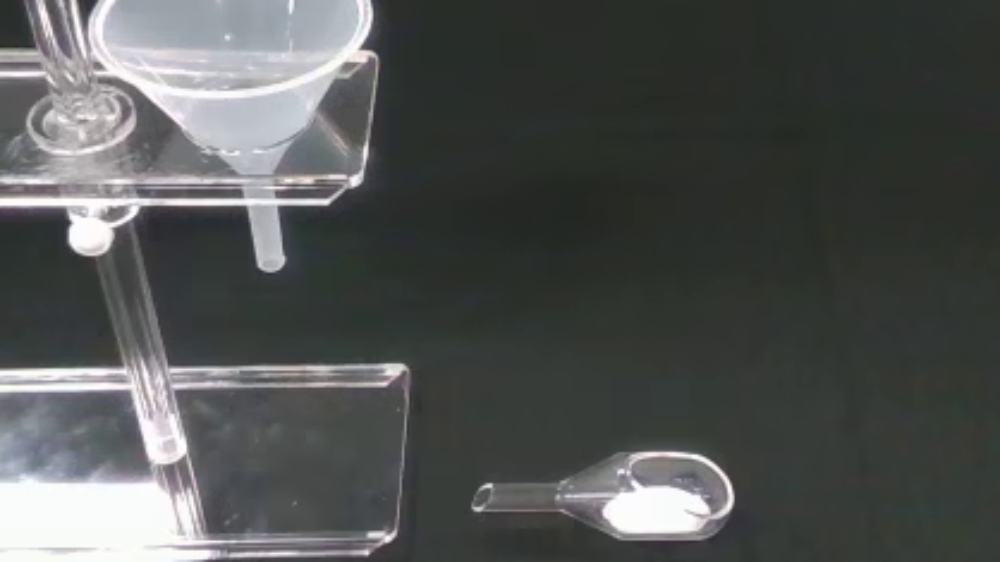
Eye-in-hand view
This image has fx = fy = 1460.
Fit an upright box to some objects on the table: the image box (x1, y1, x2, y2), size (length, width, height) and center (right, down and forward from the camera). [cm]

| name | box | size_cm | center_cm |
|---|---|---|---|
| clear plastic scoop | [471, 452, 734, 540] | [10.4, 3.0, 1.8] | [4.3, 9.1, 60.1] |

